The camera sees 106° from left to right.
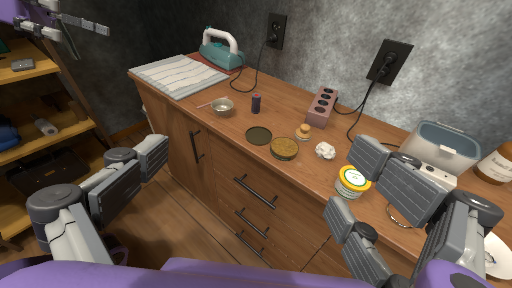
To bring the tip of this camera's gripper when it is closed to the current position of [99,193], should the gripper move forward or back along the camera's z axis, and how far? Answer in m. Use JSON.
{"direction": "back", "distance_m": 0.069}

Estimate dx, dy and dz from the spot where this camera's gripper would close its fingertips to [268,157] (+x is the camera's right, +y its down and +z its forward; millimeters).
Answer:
(35, 23, 396)

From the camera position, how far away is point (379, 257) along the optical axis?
111 millimetres

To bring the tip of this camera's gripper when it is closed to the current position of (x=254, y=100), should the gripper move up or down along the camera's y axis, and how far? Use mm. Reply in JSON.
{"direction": "up", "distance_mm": 160}

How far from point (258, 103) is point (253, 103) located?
1.7 cm

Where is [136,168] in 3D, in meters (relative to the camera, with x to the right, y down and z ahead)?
(-0.062, 0.013, 0.100)

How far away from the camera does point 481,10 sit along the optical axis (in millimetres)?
454

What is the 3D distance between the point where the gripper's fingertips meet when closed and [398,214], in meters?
0.462

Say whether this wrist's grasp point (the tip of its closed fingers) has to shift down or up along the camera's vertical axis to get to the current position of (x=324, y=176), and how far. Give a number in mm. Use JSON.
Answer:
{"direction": "down", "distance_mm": 70}

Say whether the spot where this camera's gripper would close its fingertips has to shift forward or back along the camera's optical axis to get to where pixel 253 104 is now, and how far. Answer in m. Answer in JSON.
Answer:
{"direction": "forward", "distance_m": 0.519}

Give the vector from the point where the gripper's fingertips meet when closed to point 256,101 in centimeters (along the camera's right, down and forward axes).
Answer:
(0.2, -15.7, 50.5)

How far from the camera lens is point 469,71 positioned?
51.6cm

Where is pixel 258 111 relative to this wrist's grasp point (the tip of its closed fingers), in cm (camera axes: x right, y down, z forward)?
(0.9, -12.9, 54.0)

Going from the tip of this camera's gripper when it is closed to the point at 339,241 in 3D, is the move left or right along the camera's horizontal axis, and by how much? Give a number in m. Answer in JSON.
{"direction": "right", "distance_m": 0.059}

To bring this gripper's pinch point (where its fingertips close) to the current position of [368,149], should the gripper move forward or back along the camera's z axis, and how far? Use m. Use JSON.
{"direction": "back", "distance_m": 0.025}

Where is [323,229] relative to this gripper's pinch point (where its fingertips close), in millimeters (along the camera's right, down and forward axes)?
(190, 226, 403)

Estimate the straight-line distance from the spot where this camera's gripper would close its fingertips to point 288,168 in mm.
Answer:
386

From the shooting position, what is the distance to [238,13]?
86.5cm

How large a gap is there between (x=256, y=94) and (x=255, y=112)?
63 mm

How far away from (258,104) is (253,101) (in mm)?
20
